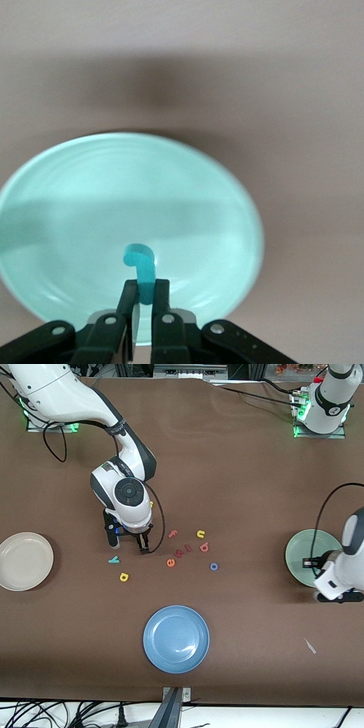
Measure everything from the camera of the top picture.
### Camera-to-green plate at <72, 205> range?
21.7 cm

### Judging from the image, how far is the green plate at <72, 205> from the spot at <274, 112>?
16.1 cm

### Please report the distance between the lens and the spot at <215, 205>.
21.8 cm

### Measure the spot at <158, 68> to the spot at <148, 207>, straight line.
9.9 cm

